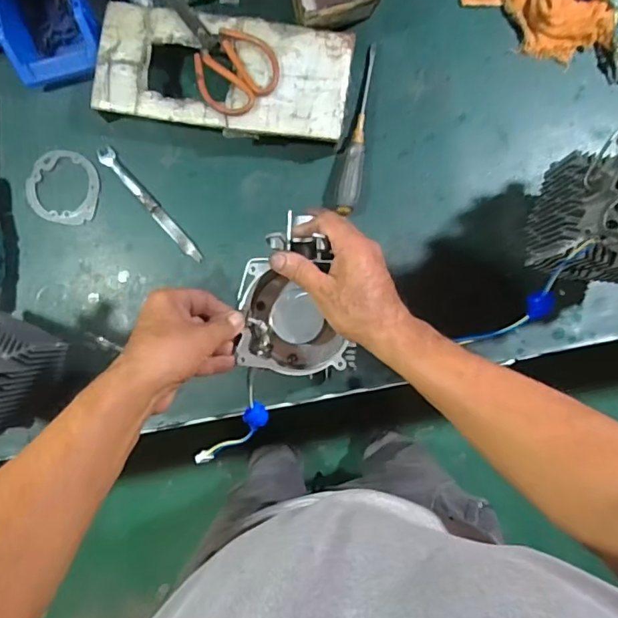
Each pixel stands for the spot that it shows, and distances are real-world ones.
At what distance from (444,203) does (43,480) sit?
57.4 centimetres

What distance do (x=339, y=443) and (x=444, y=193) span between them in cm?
87.6

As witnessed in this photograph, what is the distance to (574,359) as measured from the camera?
4.481 feet

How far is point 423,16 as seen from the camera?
711mm

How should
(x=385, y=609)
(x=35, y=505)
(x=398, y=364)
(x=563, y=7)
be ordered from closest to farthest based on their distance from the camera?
(x=385, y=609) → (x=35, y=505) → (x=398, y=364) → (x=563, y=7)

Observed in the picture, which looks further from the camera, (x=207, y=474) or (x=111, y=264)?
(x=207, y=474)

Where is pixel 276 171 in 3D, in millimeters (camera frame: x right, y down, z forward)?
(-45, -190, 712)

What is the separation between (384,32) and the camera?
0.71m

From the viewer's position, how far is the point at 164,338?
1.342ft

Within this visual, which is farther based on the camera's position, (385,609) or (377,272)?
(377,272)

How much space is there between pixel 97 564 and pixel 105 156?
3.926 ft

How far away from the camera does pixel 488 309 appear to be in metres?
0.65

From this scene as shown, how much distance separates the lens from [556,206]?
0.59m

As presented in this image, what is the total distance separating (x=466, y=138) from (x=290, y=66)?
25.1cm

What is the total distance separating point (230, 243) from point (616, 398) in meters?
1.20

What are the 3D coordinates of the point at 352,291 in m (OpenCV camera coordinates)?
(0.038, -0.015, 0.455)

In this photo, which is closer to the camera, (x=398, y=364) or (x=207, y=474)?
(x=398, y=364)

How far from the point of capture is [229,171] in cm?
71.4

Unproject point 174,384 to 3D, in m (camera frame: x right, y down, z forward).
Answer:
(-0.109, 0.061, 0.413)

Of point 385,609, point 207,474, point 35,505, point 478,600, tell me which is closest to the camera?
point 478,600

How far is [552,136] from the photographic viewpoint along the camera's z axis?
2.303ft

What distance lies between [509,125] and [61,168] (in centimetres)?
61.8

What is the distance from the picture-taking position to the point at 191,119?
66.5 cm
